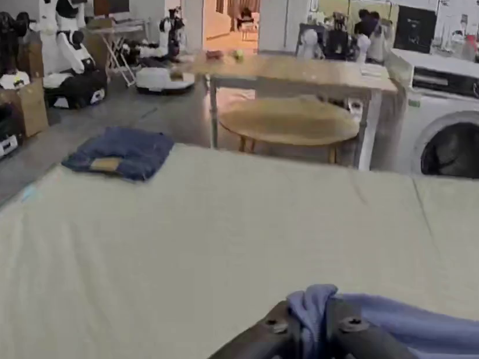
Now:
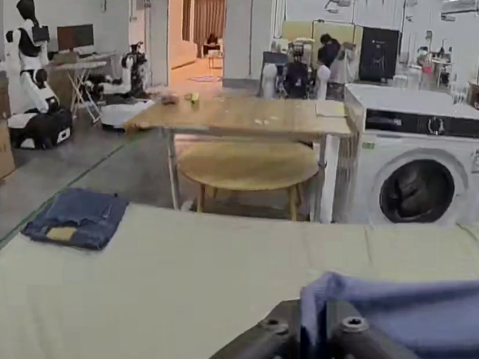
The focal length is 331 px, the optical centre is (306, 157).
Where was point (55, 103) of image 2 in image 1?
[91, 64]
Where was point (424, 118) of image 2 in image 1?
[470, 81]
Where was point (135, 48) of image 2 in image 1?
[173, 13]
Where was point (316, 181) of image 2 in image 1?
[355, 144]
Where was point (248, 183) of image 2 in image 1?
[289, 138]
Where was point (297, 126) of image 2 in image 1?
[344, 81]
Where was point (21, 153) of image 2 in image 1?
[54, 112]
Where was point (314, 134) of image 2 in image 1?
[360, 90]
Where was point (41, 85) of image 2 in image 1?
[77, 46]
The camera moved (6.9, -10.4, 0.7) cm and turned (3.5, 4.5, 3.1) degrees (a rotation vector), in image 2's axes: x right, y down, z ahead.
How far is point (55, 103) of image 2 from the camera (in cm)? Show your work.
Same point in image 1: (91, 64)
Lens distortion: too large to triangulate
Depth by eye ≈ 273.3 cm
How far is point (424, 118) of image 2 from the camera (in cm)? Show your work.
Same point in image 1: (470, 81)
Lens distortion: too large to triangulate
Depth by eye ≈ 124.2 cm
